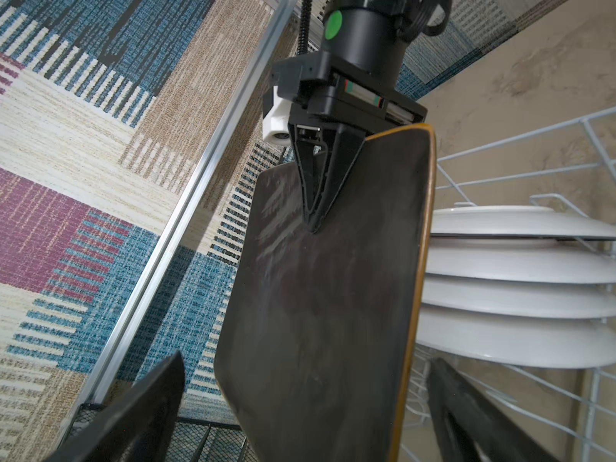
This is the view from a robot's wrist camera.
(1) How much more must the gripper move forward for its fingers to be level with the plate at <559, 343> (cm)?
Solution: 5.6 centimeters
(2) Do I correct left or right to get aligned with the plate at <559, 343>?
Solution: right
